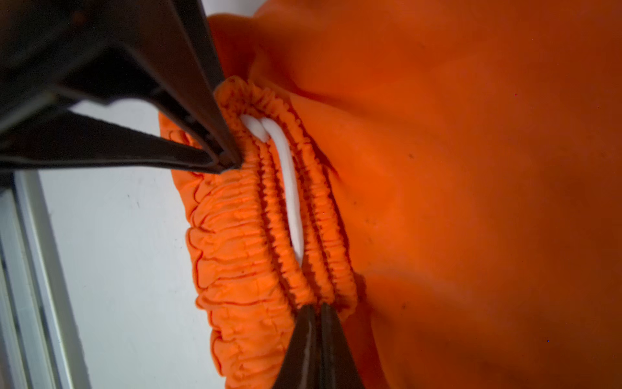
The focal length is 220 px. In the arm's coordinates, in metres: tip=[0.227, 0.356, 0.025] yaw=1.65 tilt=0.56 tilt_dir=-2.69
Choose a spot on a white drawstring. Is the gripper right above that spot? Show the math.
White drawstring: pixel (264, 128)
Going straight down, the gripper lands at: (319, 301)
Offset right in the image ≈ -0.023 m
Offset up in the image ≈ 0.079 m
Image right, in the arm's axes = (cos(yaw), sin(yaw)) = (cos(1.65), sin(1.65)) = (-0.079, 0.997)
Image up, in the arm's axes = (-sin(yaw), cos(yaw)) = (-0.997, -0.079)
Move = offset right * image right + offset up * image up = -0.023 * (-0.079, 0.997) + 0.079 * (-0.997, -0.079) = (-0.077, -0.029) m
Target = tip + move = (0.227, 0.356) + (-0.077, -0.029) = (0.150, 0.327) m
Length of the move = sqrt((-0.077)^2 + (-0.029)^2) = 0.082 m
Lined up (within 0.02 m)? 0.082 >= 0.02, so no
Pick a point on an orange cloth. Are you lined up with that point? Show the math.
Orange cloth: pixel (456, 104)
Going straight down, the gripper lands at: (319, 301)
Offset right in the image ≈ 0.062 m
Offset up in the image ≈ 0.088 m
Image right, in the arm's axes = (cos(yaw), sin(yaw)) = (cos(1.65), sin(1.65)) = (-0.079, 0.997)
Image up, in the arm's axes = (-sin(yaw), cos(yaw)) = (-0.997, -0.079)
Move = offset right * image right + offset up * image up = 0.062 * (-0.079, 0.997) + 0.088 * (-0.997, -0.079) = (-0.093, 0.055) m
Target = tip + move = (0.227, 0.356) + (-0.093, 0.055) = (0.134, 0.411) m
Length of the move = sqrt((-0.093)^2 + 0.055^2) = 0.108 m
Lined up (within 0.02 m)? 0.108 >= 0.02, so no
